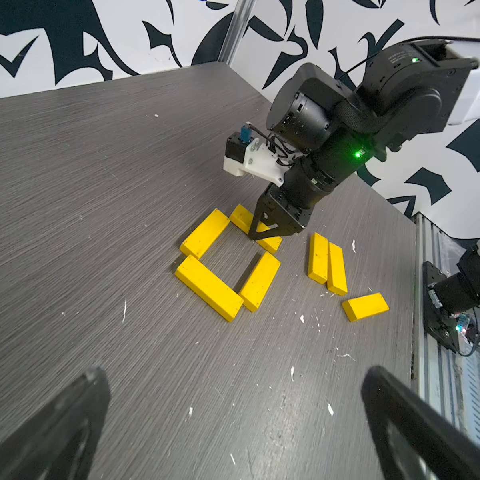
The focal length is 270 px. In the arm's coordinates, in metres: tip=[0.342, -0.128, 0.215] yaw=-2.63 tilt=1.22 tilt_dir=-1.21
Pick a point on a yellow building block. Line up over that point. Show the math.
Yellow building block: pixel (254, 291)
Spot straight below the gripper: (142, 441)
Gap right in the picture ≈ 0.112 m
Gap up in the picture ≈ 0.154 m
Picture right, in the arm's axes = (cos(yaw), sin(yaw)) = (cos(-2.63), sin(-2.63)) = (-0.872, -0.490)
Picture up, in the arm's axes = (-sin(yaw), cos(yaw)) = (0.490, -0.872)
Move = gap right * picture right + gap up * picture up = 0.112 * (-0.872, -0.490) + 0.154 * (0.490, -0.872) = (-0.022, -0.189) m
New position = tip + move = (0.342, -0.128) + (-0.022, -0.189) = (0.320, -0.317) m
Distance to move = sqrt((-0.022)^2 + (-0.189)^2) = 0.190 m
Lined up to begin with (within 0.02 m)? 0.190 >= 0.02, so no
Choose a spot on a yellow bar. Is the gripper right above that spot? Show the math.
Yellow bar: pixel (337, 269)
Spot straight below the gripper: (142, 441)
Gap right in the picture ≈ 0.276 m
Gap up in the picture ≈ 0.232 m
Picture right, in the arm's axes = (cos(yaw), sin(yaw)) = (cos(-2.63), sin(-2.63)) = (-0.872, -0.490)
Picture up, in the arm's axes = (-sin(yaw), cos(yaw)) = (0.490, -0.872)
Move = gap right * picture right + gap up * picture up = 0.276 * (-0.872, -0.490) + 0.232 * (0.490, -0.872) = (-0.127, -0.338) m
New position = tip + move = (0.342, -0.128) + (-0.127, -0.338) = (0.215, -0.466) m
Distance to move = sqrt((-0.127)^2 + (-0.338)^2) = 0.361 m
Lined up (within 0.02 m)? 0.361 >= 0.02, so no
